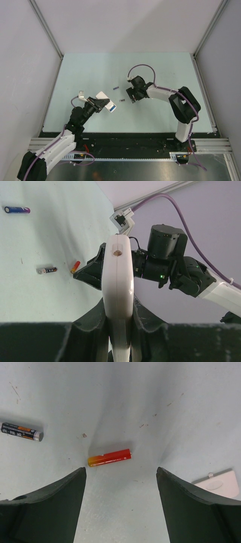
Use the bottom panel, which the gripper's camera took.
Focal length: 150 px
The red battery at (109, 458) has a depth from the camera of 0.14 meters.
